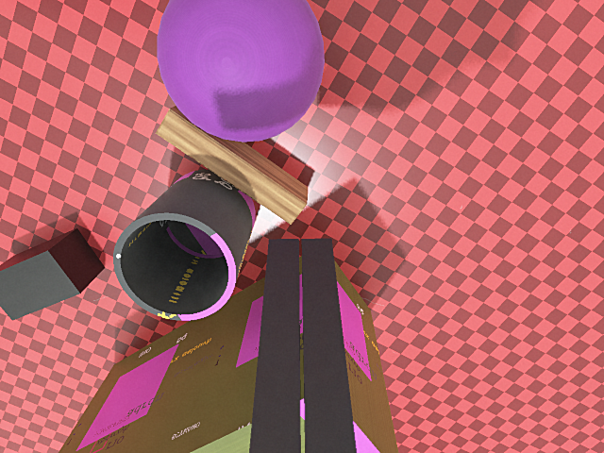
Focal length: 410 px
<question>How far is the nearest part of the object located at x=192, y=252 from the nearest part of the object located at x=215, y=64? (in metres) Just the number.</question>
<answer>0.03</answer>
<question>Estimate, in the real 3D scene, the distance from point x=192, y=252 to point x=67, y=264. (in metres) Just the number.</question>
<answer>0.07</answer>
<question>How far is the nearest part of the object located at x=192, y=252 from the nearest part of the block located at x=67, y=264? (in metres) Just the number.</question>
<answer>0.05</answer>
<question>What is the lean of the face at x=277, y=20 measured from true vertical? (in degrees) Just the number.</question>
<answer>52</answer>
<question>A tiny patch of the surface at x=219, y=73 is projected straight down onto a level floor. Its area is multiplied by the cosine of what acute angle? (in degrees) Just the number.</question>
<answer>10</answer>
